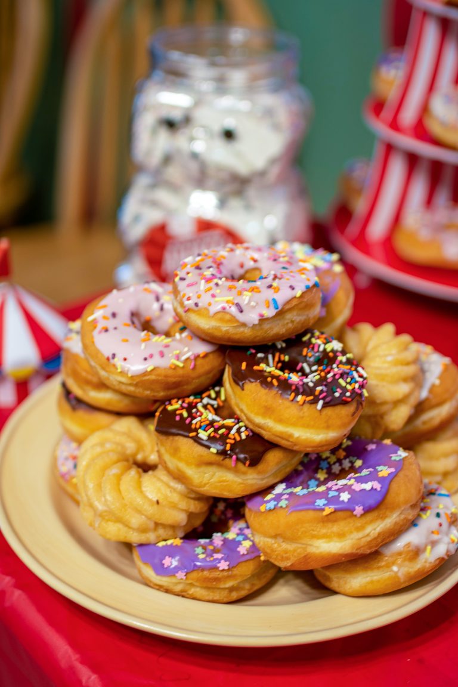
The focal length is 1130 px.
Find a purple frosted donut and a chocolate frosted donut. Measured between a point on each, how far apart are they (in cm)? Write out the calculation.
Purple frosted donut: at (336, 504), depth ≈ 59.7 cm
Chocolate frosted donut: at (217, 448), depth ≈ 60.6 cm
Offset in the image plane ≈ 7.0 cm
Depth offset = 60.6 − 59.7 = 0.9 cm
Total distance = √(offset in the image plane² + depth offset²) = √(7.0² + 0.9²) = 7.1 cm
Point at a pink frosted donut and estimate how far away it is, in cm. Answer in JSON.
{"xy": [245, 294], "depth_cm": 62.9}
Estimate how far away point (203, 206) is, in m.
1.009
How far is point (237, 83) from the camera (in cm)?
96.5
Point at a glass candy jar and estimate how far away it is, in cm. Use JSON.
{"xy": [214, 146], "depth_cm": 96.3}
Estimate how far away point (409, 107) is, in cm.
104.9
